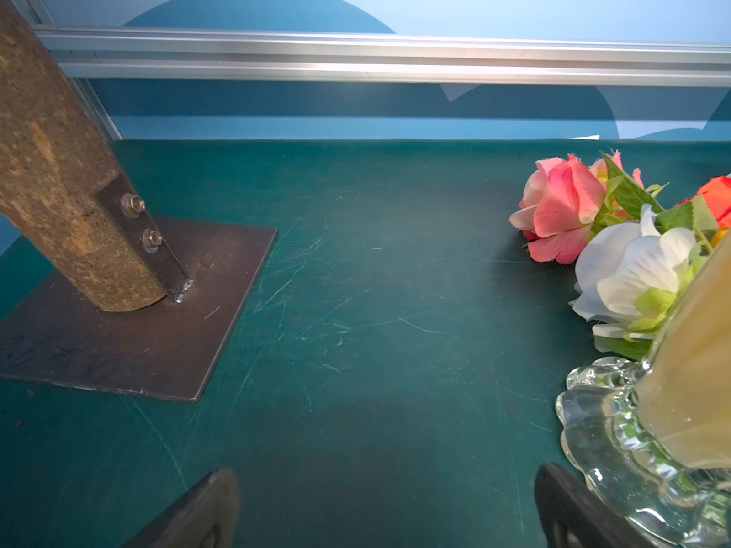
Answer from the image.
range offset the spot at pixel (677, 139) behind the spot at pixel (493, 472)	240 mm
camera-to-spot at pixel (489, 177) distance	308 mm
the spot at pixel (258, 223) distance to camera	264 mm
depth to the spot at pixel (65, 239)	161 mm
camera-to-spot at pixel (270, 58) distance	313 mm
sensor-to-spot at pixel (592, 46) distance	316 mm
